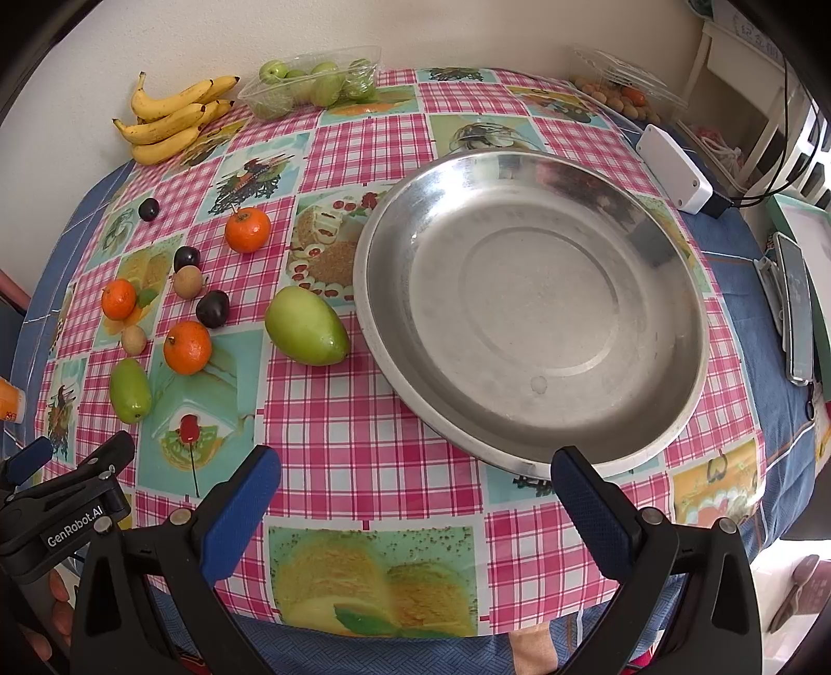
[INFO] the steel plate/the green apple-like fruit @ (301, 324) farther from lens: the steel plate
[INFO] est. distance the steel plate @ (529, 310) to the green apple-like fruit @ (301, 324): 13.5 centimetres
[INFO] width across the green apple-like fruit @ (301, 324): 3.6 centimetres
